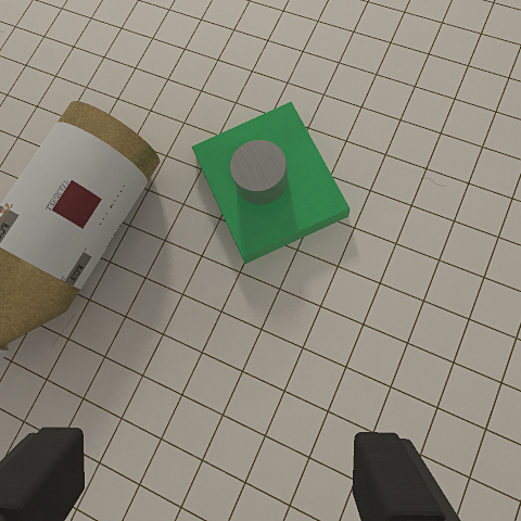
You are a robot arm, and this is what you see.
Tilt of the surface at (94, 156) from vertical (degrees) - 61°
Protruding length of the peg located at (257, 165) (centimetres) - 2.0 centimetres
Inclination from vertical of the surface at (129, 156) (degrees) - 32°
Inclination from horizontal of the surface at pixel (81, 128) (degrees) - 2°
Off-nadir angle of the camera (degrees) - 17°
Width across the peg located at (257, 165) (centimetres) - 3.3 centimetres
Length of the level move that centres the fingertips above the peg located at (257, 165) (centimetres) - 14.6 centimetres
